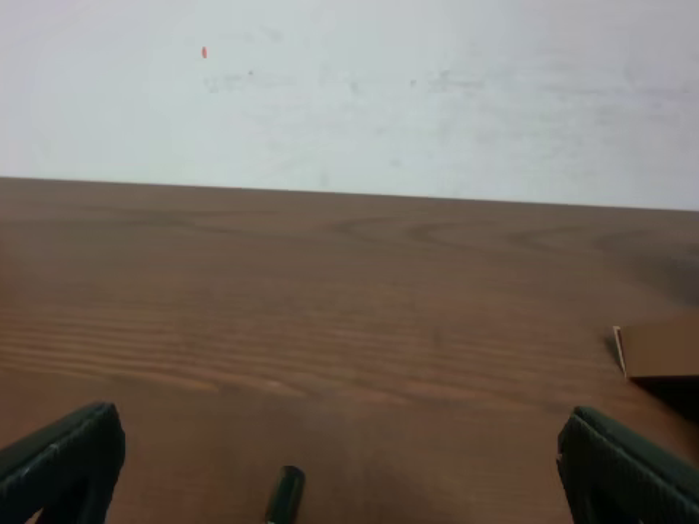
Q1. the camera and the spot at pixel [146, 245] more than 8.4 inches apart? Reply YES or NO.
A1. YES.

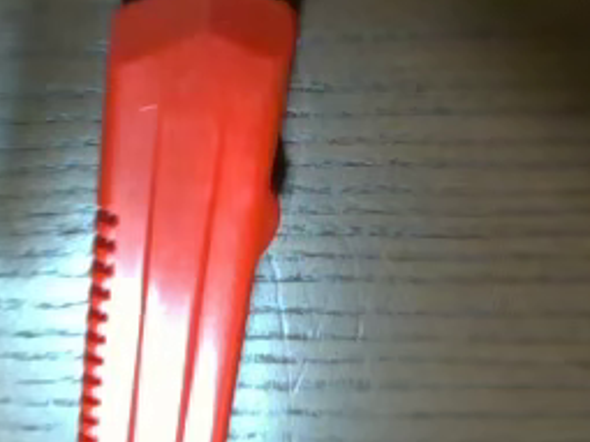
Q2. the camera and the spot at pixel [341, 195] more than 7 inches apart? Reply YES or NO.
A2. NO.

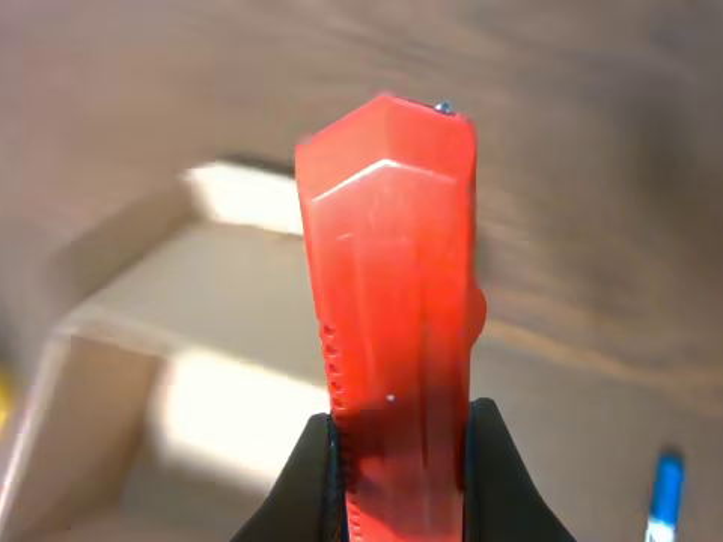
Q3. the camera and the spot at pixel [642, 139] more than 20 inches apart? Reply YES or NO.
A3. NO.

